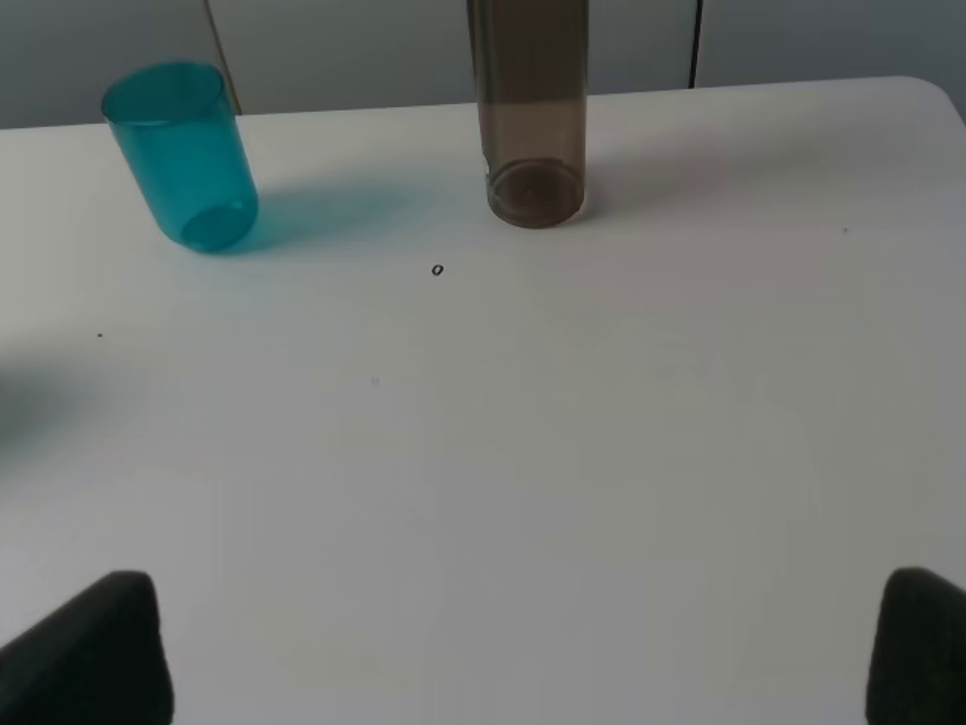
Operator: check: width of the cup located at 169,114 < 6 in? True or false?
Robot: True.
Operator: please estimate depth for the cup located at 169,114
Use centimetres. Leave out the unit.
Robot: 52.4
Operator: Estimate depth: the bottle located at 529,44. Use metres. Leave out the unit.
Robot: 0.459
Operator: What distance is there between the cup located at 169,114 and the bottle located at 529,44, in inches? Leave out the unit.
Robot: 8.3
